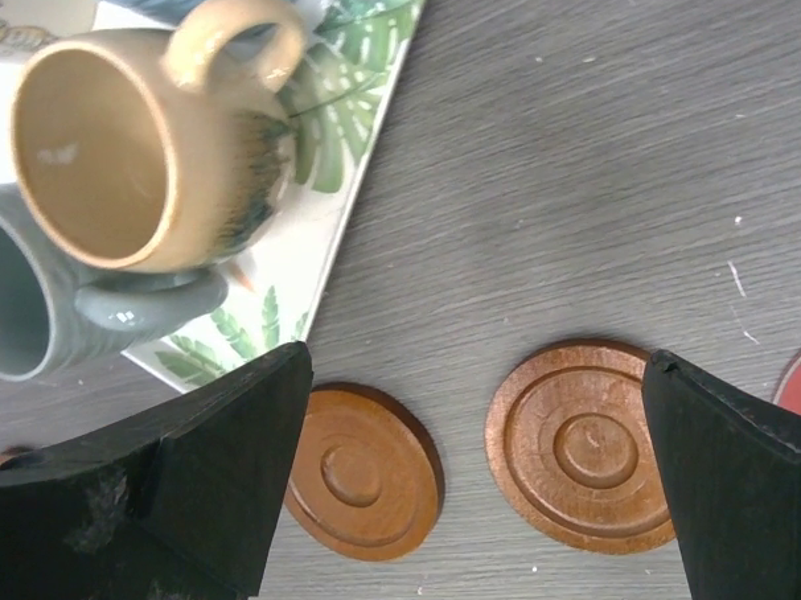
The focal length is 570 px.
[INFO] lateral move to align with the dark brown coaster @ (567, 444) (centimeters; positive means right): +4.4
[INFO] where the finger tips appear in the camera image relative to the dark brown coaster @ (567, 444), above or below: above
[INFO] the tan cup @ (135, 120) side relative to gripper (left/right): left
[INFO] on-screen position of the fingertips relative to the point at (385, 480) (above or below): above
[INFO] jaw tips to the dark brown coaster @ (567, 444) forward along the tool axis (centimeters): 4.0
